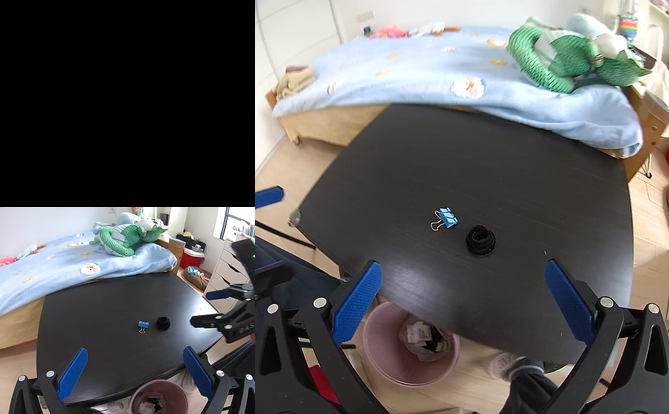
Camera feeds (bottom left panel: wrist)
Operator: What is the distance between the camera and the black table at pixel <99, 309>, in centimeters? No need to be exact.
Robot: 34 centimeters
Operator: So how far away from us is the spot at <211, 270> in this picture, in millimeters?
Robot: 1355 millimeters
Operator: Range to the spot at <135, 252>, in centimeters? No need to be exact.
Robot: 58 centimeters
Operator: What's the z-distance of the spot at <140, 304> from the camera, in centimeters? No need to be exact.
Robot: 36 centimeters
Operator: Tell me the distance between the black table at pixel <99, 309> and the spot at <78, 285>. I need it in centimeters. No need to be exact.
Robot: 17 centimeters
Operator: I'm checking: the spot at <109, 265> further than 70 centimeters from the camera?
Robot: no
